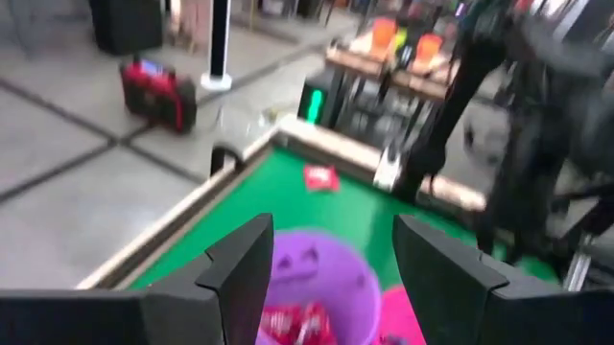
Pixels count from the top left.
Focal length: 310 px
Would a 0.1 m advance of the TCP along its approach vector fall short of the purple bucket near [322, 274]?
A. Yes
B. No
A

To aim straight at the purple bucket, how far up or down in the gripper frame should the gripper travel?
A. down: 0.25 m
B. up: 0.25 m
A

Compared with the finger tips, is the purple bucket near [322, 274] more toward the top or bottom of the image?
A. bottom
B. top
A

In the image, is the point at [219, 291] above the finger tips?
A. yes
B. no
B

